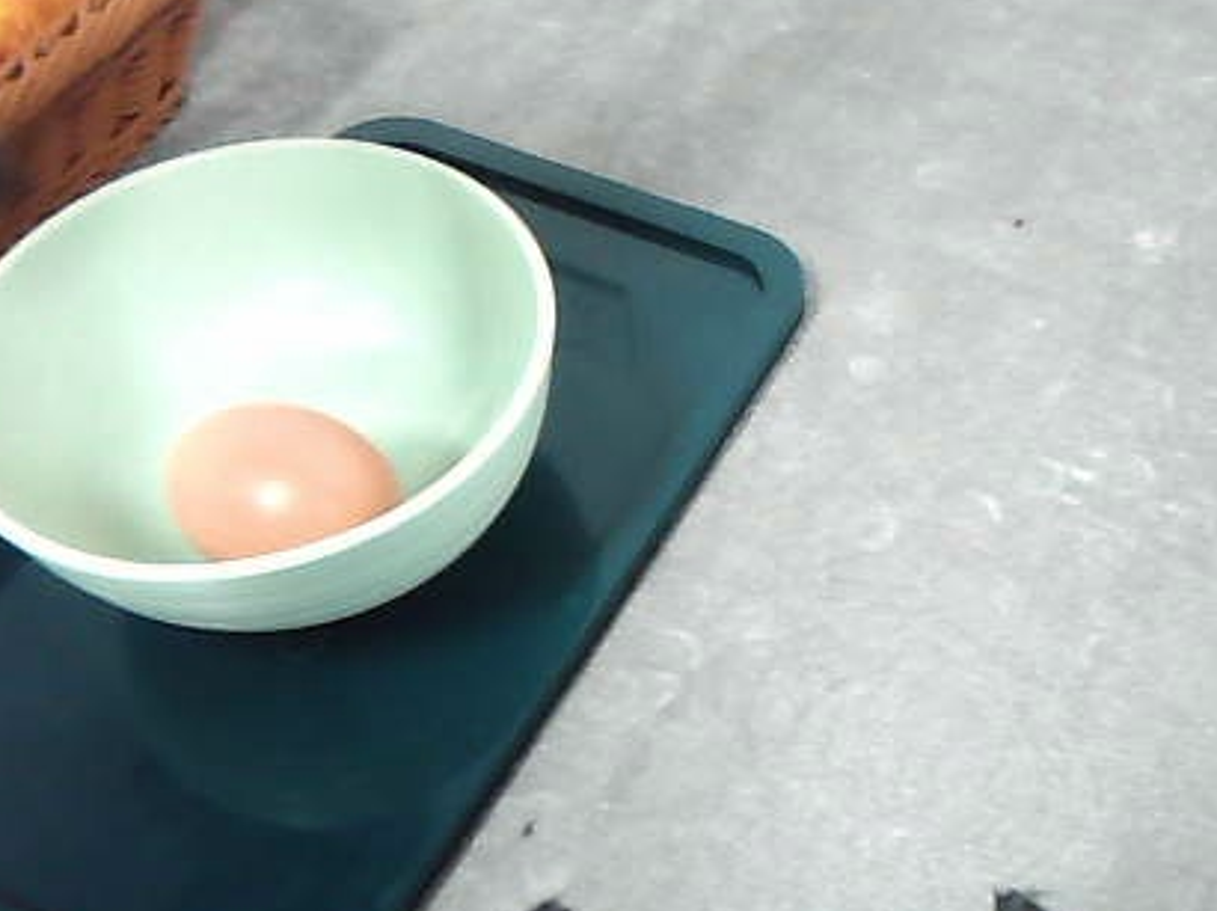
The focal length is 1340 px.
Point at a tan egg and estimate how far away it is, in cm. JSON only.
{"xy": [280, 479], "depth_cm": 30.3}
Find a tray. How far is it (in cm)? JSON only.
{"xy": [102, 835], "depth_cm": 29.7}
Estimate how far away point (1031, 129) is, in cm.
43.6
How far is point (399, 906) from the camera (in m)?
0.285
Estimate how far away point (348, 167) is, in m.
0.336
